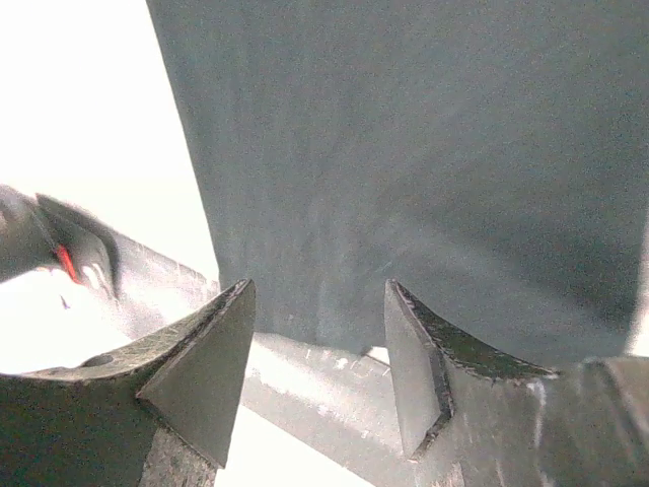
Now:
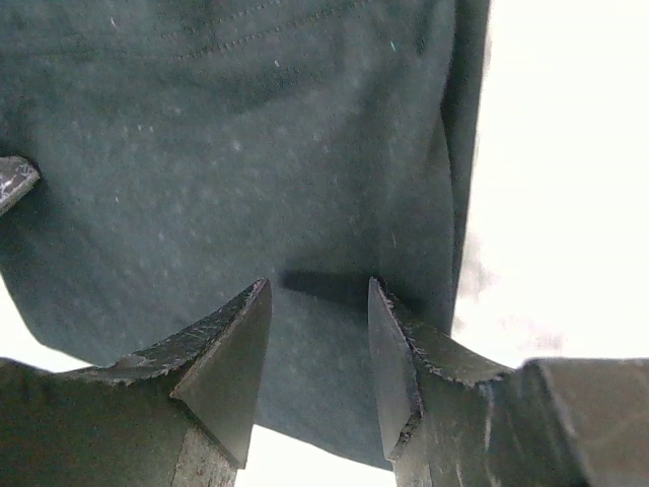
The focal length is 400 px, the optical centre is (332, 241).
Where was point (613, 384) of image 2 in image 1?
on the gripper
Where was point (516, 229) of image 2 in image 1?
out of view
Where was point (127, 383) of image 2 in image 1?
on the gripper
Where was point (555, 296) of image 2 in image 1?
out of view
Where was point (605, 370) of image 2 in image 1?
on the gripper
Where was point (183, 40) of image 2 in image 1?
out of view
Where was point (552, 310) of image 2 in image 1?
out of view
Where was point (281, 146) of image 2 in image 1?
out of view
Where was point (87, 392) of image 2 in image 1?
on the gripper
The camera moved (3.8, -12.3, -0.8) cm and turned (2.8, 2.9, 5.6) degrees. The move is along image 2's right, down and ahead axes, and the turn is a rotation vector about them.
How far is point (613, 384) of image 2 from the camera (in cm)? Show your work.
In image 1: it moves with the camera, so can't triangulate
Estimated depth ≈ 3.2 cm
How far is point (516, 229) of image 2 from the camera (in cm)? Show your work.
In image 1: out of view, so can't triangulate
Estimated depth ≈ 12.4 cm
